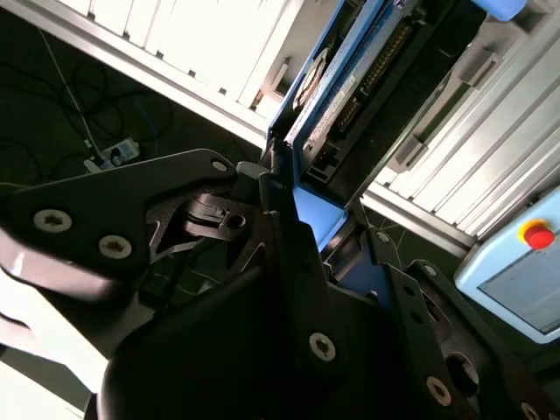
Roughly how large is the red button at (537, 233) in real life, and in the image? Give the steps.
Actual size ≈ 2.9 cm
Edge pixels: (534, 225), (544, 247)
Size in pixels = √((544 − 534)² + (247 − 225)²) = 24 px
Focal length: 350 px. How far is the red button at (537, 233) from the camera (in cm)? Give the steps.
Depth = focal length × actual size ÷ size in pixels = 350 × 2.9 ÷ 24 = 42.3 cm
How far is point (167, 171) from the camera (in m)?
0.096
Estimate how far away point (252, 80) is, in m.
0.396
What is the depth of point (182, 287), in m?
1.592
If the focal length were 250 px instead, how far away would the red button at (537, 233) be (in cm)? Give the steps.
Depth = focal length × actual size ÷ size in pixels = 250 × 2.9 ÷ 24 = 30.2 cm
